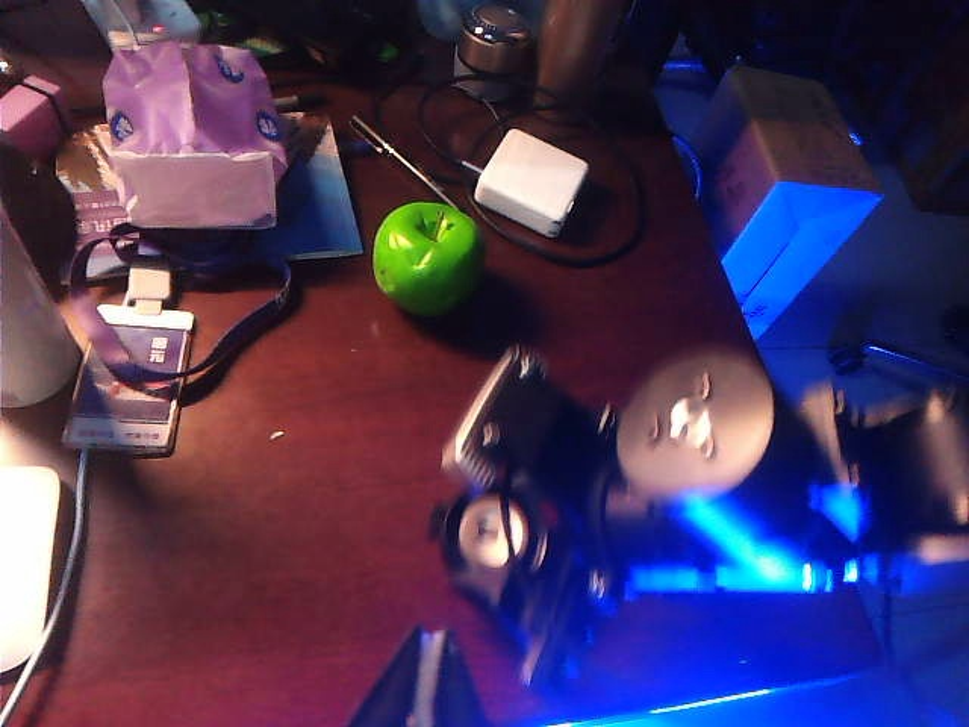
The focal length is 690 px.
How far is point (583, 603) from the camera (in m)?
0.320
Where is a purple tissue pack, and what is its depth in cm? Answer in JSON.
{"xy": [190, 137], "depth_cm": 44.2}
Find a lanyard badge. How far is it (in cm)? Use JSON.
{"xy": [129, 380], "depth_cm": 44.0}
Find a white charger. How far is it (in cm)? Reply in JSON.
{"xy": [530, 180], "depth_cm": 57.6}
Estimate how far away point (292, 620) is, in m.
0.393
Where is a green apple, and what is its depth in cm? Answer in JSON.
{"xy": [427, 258], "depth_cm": 46.4}
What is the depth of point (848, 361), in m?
1.535
